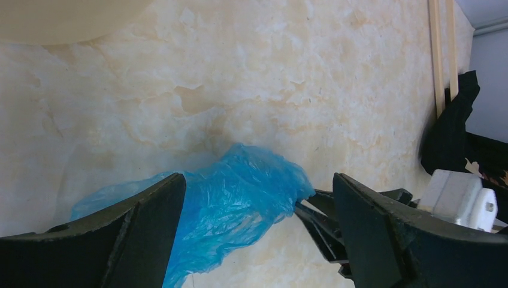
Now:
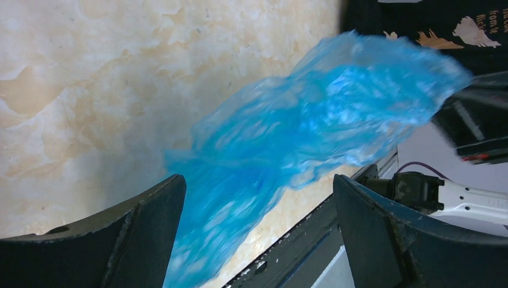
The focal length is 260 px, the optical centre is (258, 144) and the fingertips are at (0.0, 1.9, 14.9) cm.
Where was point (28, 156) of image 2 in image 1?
[174, 139]
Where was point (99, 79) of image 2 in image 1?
[235, 108]
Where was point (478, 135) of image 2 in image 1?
out of view
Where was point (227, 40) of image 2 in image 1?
[327, 115]
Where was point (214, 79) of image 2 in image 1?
[307, 140]
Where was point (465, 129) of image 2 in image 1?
out of view
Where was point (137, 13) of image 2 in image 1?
[275, 75]
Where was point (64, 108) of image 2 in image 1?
[207, 118]
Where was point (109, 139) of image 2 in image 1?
[223, 151]
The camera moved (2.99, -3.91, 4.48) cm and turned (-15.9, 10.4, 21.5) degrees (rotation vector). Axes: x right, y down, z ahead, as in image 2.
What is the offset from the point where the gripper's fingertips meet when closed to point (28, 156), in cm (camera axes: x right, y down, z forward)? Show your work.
In image 1: (174, 139)
Lens distortion: small
Without the rotation = (174, 139) rotated by (15.9, -10.4, -21.5) degrees = (106, 108)
Disparity in x = 106 - 28 = 78 px
Pixels from centre = 106 - 258 = -152 px
Depth = (focal length · move right - pixels from centre · move ahead) / disparity = (260 · 2.99 - (-152) · 4.48) / 78 = (777.4 - (-680.96)) / 78 = 1458.36 / 78 = 18.7 cm
Right of the camera ≈ -16.8 cm
Down from the camera ≈ 0.9 cm
Offset = (right, down, depth) - fingertips = (-16.8, 0.9, 18.7) - (0.0, 1.9, 14.9) = (-16.8, -1.0, 3.8) cm
Would the fingertips close on that exact spot? no
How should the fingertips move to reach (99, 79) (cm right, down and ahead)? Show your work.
In image 1: (235, 108)
Lens distortion: small
Without the rotation = (235, 108) rotated by (15.9, -10.4, -21.5) degrees = (156, 50)
Disparity in x = 156 - 99 = 57 px
Pixels from centre = 156 - 258 = -102 px
Depth = (focal length · move right - pixels from centre · move ahead) / disparity = (260 · 2.99 - (-102) · 4.48) / 57 = (777.4 - (-456.96)) / 57 = 1234.36 / 57 = 21.7 cm
Right of the camera ≈ -13.5 cm
Down from the camera ≈ -5.4 cm
Offset = (right, down, depth) - fingertips = (-13.5, -5.4, 21.7) - (0.0, 1.9, 14.9) = (-13.5, -7.3, 6.8) cm
Would the fingertips close on that exact spot? no
